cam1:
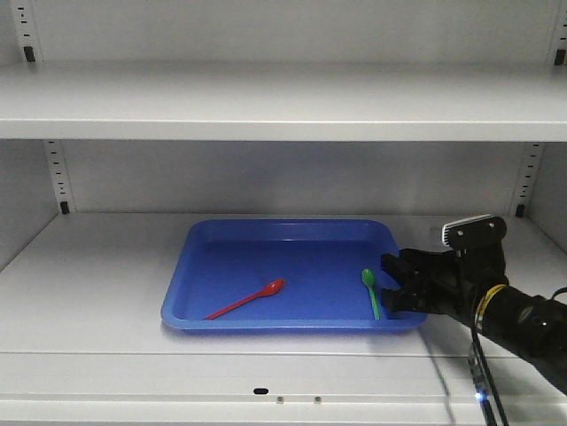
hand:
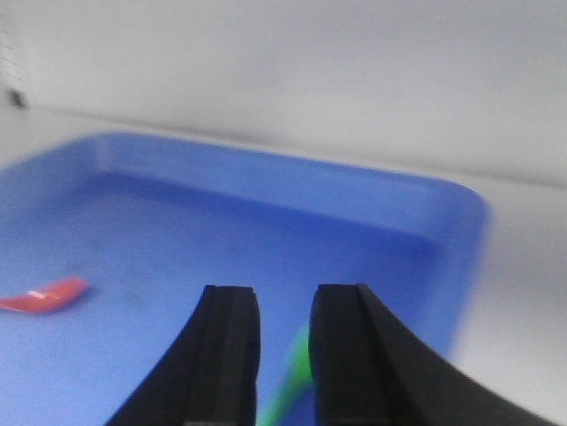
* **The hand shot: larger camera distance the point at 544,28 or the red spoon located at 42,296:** The point at 544,28.
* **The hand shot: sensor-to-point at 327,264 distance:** 264 mm.
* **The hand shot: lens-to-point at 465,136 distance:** 346 mm.
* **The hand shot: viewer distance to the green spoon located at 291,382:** 245 mm.
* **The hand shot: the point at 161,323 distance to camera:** 231 mm.
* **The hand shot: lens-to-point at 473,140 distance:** 345 mm.
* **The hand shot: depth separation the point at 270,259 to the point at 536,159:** 59 mm.
